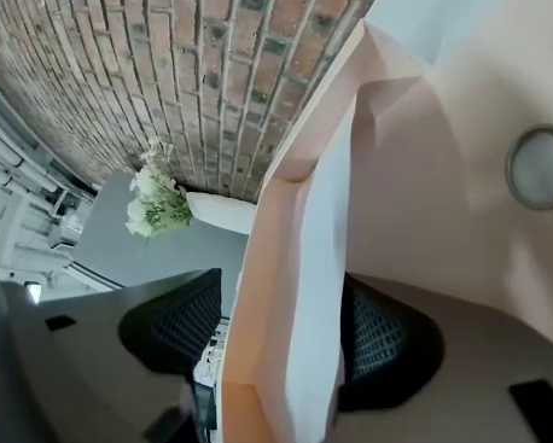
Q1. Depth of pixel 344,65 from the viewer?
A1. 7.2 centimeters

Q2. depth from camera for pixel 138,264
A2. 68.6 centimeters

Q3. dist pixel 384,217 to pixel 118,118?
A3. 80.9 centimeters

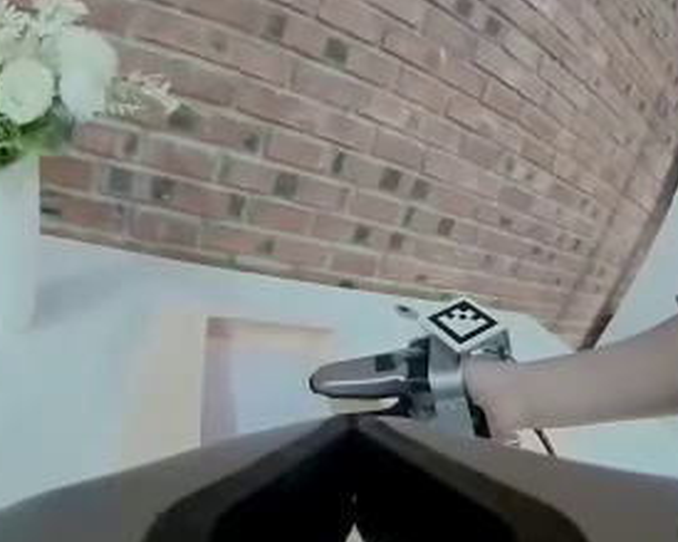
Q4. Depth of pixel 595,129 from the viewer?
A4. 84.0 centimeters

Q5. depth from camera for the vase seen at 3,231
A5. 27.7 centimeters

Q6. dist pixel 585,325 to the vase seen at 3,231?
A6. 166.2 centimeters

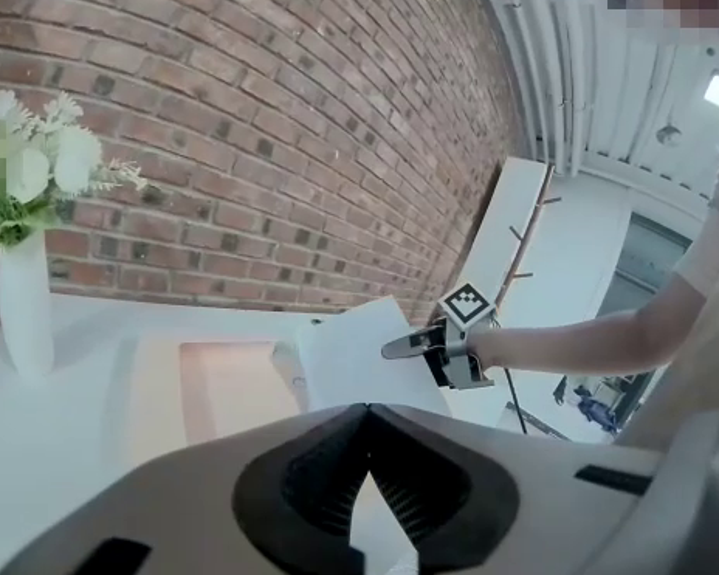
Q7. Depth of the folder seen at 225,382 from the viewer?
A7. 34.0 centimeters

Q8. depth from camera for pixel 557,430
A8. 178.6 centimeters

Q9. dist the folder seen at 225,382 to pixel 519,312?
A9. 260.9 centimeters

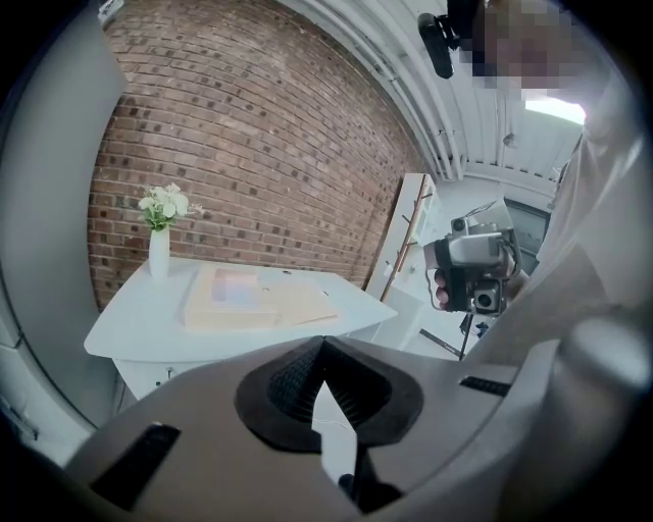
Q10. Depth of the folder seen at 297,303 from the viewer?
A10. 60.6 centimeters

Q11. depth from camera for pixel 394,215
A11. 150.9 centimeters

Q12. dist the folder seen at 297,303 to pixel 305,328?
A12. 14.6 centimeters

